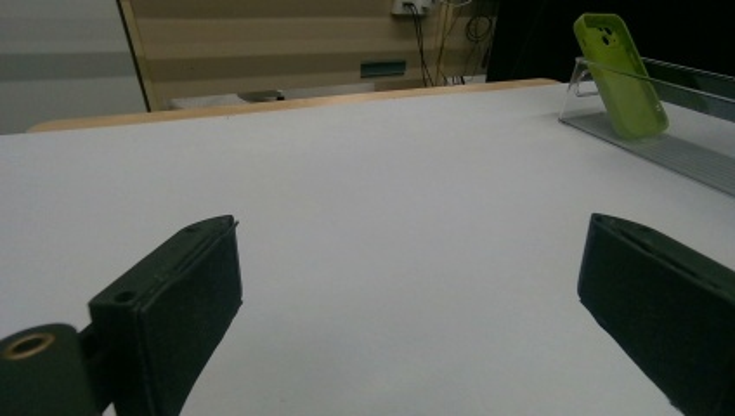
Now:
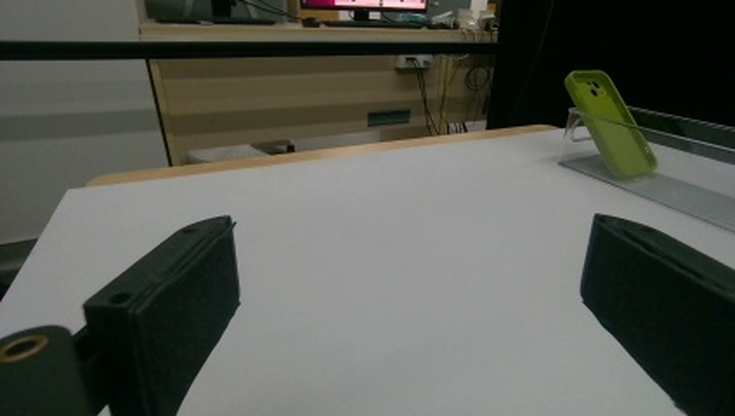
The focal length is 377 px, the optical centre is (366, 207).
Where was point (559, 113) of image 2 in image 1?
[562, 70]
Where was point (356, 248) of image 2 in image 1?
[326, 210]
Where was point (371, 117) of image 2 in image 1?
[364, 68]
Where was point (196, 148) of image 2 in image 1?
[179, 96]
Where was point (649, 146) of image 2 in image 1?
[661, 104]
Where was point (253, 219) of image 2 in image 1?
[214, 174]
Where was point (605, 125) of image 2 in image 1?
[615, 77]
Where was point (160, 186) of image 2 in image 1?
[112, 134]
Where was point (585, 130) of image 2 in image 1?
[590, 85]
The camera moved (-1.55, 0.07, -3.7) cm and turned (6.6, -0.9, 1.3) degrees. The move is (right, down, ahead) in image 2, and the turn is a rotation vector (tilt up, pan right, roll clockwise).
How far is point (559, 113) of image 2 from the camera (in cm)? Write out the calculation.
Same point in image 1: (562, 70)
Lens distortion: small
Without the rotation = (562, 70) rotated by (-6.6, 0.9, -1.3) degrees = (560, 112)
Disparity in x = 560 - 559 = 1 px, too small to triangulate
Depth ~ 137.5 cm
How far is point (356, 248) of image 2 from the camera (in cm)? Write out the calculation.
Same point in image 1: (326, 210)
Lens distortion: small
Without the rotation = (326, 210) rotated by (-6.6, 0.9, -1.3) degrees = (332, 254)
Disparity in x = 332 - 356 = -24 px
Pixels from centre = 332 - 366 = -34 px
Depth = (focal length * move right - pixels from centre * move ahead) / disparity = (377 * (-1.55) - (-34) * (-3.7)) / (-24) = (-584.35 - 125.8) / (-24) = -710.15 / (-24) = 29.6 cm
